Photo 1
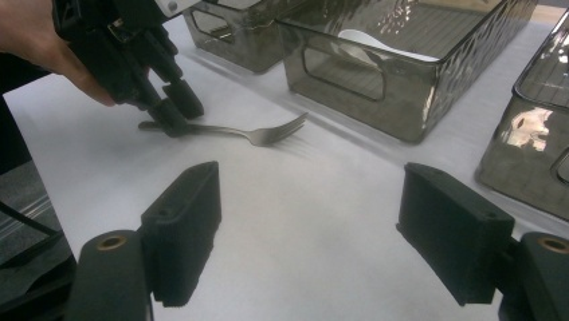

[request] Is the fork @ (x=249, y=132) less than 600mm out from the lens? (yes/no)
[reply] yes
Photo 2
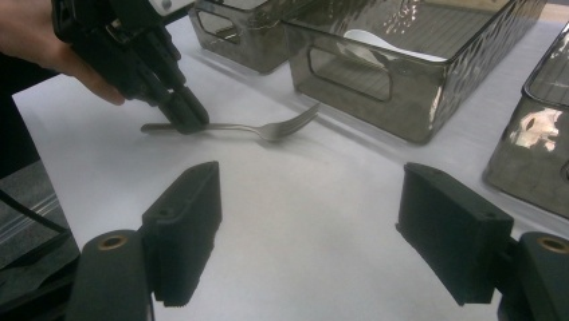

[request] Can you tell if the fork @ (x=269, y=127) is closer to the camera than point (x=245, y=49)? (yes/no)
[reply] yes
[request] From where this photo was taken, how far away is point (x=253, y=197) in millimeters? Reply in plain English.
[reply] 232mm.
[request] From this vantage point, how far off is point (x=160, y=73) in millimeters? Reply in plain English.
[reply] Depth: 261mm.
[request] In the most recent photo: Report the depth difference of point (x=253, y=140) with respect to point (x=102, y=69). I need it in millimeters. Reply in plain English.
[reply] Point (x=253, y=140) is farther by 68mm.
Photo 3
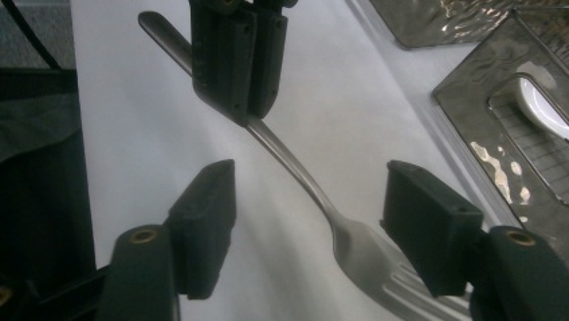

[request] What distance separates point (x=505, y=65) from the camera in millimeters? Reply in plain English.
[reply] Maybe 182mm.
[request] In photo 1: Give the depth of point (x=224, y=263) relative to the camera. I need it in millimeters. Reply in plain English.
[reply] Around 197mm.
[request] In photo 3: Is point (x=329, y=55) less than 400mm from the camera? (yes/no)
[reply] yes
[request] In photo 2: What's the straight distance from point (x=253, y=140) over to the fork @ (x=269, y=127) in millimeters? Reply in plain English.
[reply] 20mm or so.
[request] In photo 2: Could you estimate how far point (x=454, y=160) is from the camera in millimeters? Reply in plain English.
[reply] Looks like 224mm.
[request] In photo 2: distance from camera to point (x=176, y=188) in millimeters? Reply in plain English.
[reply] Maybe 81mm.
